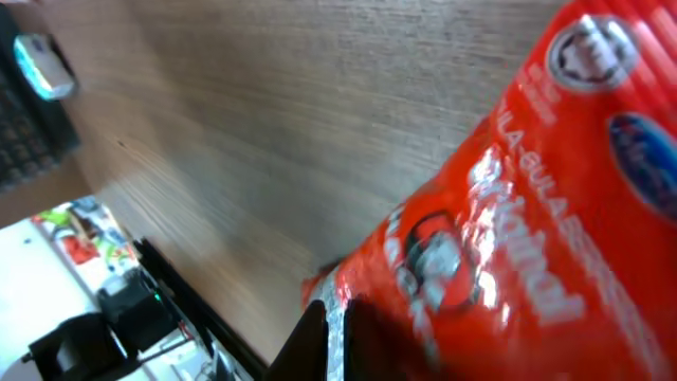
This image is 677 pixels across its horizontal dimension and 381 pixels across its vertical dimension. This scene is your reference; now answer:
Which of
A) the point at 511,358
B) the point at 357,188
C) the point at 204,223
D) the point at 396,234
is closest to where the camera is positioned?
the point at 511,358

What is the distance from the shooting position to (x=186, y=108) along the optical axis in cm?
18.1

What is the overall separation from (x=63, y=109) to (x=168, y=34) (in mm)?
491

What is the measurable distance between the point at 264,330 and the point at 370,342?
243 millimetres

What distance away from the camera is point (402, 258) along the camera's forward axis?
0.078 meters

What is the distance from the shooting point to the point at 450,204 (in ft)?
0.231

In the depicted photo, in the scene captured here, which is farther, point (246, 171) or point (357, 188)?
point (246, 171)

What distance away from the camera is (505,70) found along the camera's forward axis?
0.065 metres

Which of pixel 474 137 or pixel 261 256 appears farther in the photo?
pixel 261 256

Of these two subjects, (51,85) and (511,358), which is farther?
(51,85)

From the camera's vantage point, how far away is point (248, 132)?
0.483ft

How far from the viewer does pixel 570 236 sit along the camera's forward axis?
54 mm

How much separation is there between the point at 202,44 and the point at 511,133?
0.126 meters

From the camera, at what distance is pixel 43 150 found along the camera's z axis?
0.521 meters

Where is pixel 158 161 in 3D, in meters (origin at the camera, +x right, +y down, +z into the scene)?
(-0.140, -0.022, 0.270)

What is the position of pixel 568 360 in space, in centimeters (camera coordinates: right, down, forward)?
(3.7, 2.7, 5.4)

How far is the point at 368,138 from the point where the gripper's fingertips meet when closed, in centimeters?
5.1

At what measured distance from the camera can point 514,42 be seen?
0.203 feet

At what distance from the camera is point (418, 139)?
0.087 m

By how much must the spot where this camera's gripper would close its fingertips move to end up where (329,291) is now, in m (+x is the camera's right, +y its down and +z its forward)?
(-0.002, -0.004, 0.009)

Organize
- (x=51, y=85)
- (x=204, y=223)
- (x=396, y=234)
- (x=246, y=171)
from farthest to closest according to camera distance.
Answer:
1. (x=51, y=85)
2. (x=204, y=223)
3. (x=246, y=171)
4. (x=396, y=234)

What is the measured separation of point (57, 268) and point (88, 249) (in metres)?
0.206

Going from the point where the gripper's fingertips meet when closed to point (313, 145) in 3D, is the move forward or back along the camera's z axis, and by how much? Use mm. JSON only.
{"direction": "forward", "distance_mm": 24}

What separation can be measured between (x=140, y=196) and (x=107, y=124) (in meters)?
0.092

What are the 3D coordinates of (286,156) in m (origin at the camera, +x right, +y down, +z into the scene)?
(-0.019, -0.013, 0.134)

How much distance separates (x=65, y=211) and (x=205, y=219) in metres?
2.135

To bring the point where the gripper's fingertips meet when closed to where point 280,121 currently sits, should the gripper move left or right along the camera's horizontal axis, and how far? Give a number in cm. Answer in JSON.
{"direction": "left", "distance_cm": 2.0}
